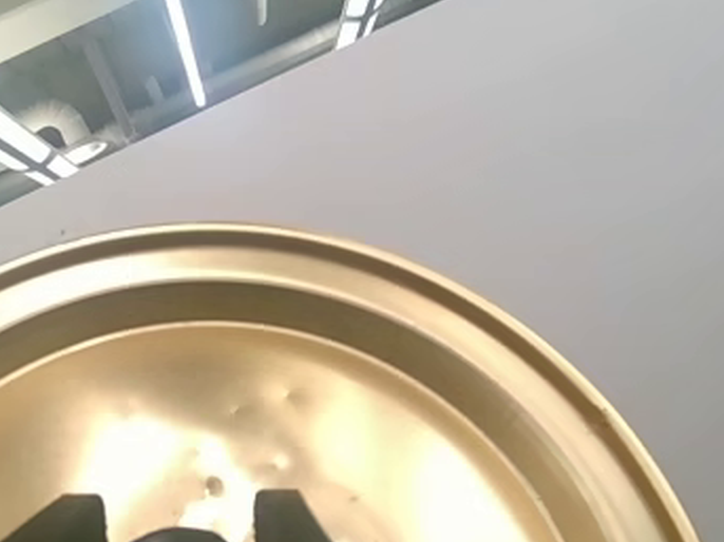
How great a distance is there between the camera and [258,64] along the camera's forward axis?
4.595m

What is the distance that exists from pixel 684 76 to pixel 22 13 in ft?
12.085

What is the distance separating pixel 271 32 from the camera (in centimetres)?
464.1

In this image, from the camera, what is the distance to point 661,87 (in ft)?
1.984

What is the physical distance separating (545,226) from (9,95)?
417.4cm

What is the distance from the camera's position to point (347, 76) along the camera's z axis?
58.6 centimetres

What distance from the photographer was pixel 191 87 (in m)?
4.424

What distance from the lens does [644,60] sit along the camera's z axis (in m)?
0.606

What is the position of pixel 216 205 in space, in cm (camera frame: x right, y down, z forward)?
(-10.2, -4.5, 56.9)

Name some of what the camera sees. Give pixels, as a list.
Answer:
- gold lid (473, 473)

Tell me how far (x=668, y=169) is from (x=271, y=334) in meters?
0.489

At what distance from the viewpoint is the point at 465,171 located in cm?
58.8

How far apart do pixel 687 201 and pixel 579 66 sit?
0.394 feet

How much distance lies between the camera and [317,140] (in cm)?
58.0

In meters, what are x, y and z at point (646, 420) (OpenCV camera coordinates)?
(0.197, 0.106, 0.587)
